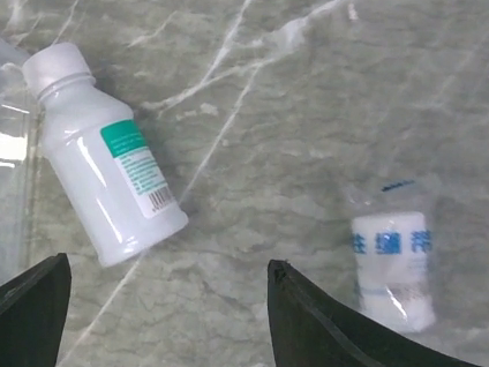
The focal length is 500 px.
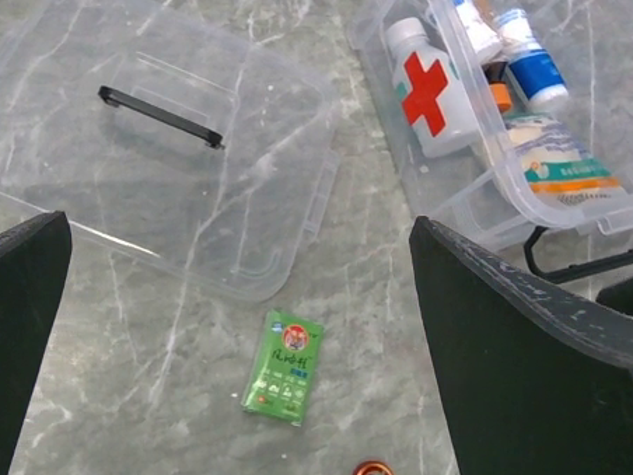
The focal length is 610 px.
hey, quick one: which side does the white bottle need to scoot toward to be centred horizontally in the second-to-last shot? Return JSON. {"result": "right"}
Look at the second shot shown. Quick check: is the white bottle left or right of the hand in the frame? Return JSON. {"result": "right"}
